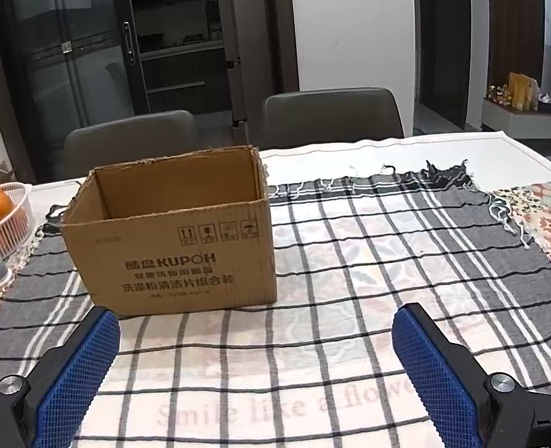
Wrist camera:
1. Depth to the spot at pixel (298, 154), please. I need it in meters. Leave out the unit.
0.815
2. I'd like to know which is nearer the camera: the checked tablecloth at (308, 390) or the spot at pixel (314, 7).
checked tablecloth at (308, 390)
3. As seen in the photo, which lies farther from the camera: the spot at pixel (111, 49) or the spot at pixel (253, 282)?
spot at pixel (111, 49)
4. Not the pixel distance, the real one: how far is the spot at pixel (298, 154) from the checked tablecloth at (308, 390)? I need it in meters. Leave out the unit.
0.582
